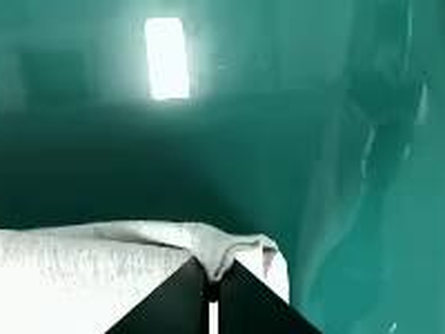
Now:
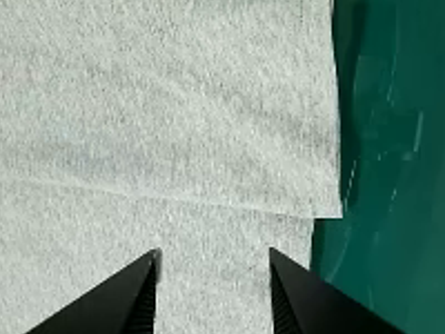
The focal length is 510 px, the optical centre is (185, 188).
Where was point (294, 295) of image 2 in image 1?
on the gripper
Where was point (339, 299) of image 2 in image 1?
on the gripper
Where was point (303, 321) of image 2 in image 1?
on the gripper
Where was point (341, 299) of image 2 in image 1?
on the gripper
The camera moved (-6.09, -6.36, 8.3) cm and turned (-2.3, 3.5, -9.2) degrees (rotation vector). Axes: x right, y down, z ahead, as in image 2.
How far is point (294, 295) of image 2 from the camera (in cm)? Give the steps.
Match in image 1: it moves with the camera, so can't triangulate
Depth ≈ 14.6 cm
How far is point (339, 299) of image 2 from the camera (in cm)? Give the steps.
Match in image 1: it moves with the camera, so can't triangulate
Depth ≈ 13.0 cm
